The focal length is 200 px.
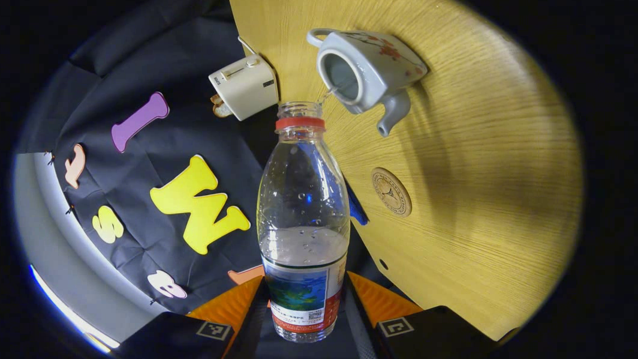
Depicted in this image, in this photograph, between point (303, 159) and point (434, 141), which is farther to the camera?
point (434, 141)

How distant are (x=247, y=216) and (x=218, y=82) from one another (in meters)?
0.432

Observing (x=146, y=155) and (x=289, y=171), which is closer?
(x=289, y=171)

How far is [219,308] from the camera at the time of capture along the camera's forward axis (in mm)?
69

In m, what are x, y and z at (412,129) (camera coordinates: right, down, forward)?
(0.102, -0.063, 0.184)

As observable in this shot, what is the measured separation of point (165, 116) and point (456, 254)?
32.56 inches

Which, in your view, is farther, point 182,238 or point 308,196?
point 182,238

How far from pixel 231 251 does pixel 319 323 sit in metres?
0.585

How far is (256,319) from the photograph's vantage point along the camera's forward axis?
7.4cm

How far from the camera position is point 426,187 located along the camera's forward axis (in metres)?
0.220

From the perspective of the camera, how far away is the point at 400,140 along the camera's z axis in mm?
220

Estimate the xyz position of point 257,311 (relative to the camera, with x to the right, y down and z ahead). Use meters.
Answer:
(-0.034, 0.083, 0.079)

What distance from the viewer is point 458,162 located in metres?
0.148

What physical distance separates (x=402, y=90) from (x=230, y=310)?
184 mm

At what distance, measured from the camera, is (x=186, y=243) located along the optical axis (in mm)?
527

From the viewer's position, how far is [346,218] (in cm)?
9.8

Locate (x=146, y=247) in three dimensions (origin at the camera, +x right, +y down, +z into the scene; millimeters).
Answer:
(-708, 297, 496)

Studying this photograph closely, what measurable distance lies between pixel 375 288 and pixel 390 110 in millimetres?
135

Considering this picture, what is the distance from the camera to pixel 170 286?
21.28 inches

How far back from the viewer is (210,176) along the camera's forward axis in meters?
0.504

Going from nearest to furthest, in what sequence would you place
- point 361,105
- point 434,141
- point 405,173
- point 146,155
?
point 361,105 → point 434,141 → point 405,173 → point 146,155

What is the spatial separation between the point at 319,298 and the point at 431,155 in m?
0.187

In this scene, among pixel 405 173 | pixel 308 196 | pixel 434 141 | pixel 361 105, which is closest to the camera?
pixel 308 196
